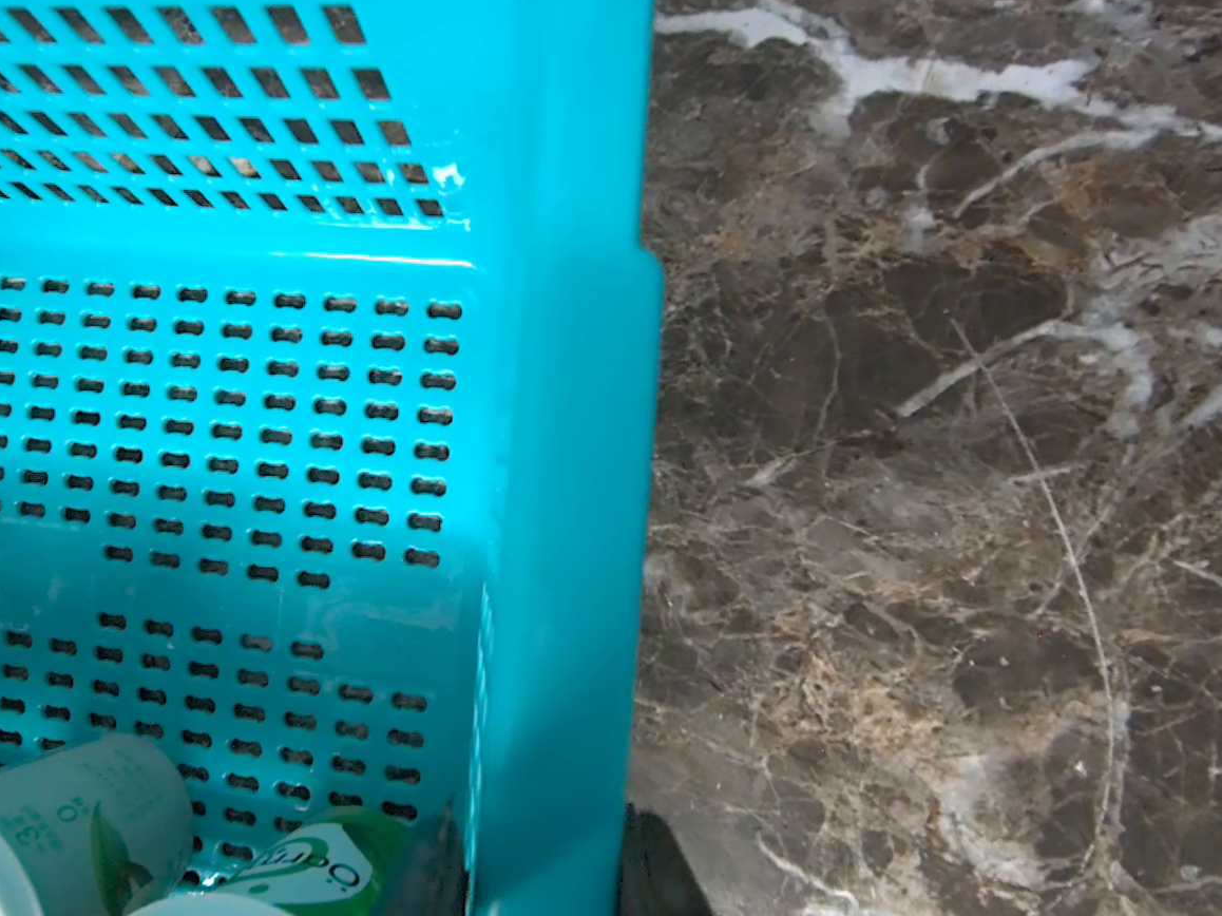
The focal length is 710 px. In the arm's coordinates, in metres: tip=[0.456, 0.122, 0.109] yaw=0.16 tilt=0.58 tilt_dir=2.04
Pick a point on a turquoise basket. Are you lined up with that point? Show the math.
Turquoise basket: pixel (154, 94)
Going straight down, the gripper lands at: (532, 840)
Error right in the image ≈ -0.083 m
Error up in the image ≈ 0.119 m
Image right, in the arm's axes = (cos(yaw), sin(yaw)) = (cos(0.16), sin(0.16)) = (0.987, 0.159)
Image up, in the arm's axes = (-sin(yaw), cos(yaw)) = (-0.159, 0.987)
Move = error right × image right + error up × image up = -0.083 × (0.987, 0.159) + 0.119 × (-0.159, 0.987) = (-0.101, 0.104) m
Goal = tip + move = (0.456, 0.122) + (-0.101, 0.104) = (0.355, 0.226) m
Distance to move = √((-0.101)² + 0.104²) = 0.145 m
Lined up (within 0.02 m)? 0.145 ≥ 0.02, so no
